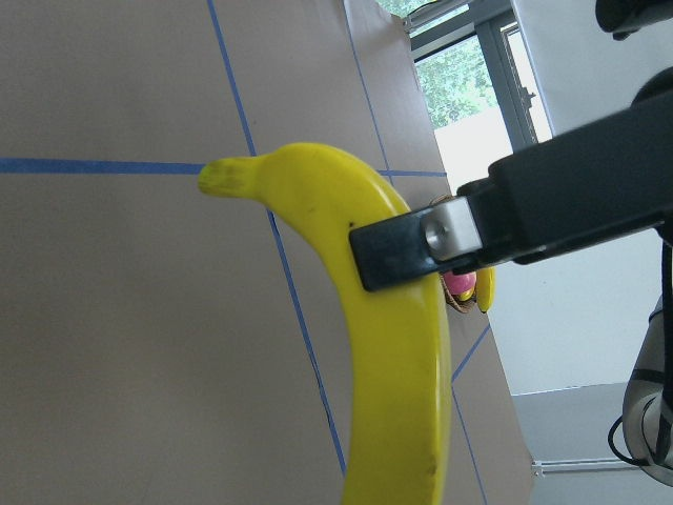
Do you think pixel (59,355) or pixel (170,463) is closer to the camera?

pixel (59,355)

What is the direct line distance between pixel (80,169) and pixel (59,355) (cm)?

13.2 centimeters

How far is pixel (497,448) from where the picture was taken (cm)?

103.6 centimeters

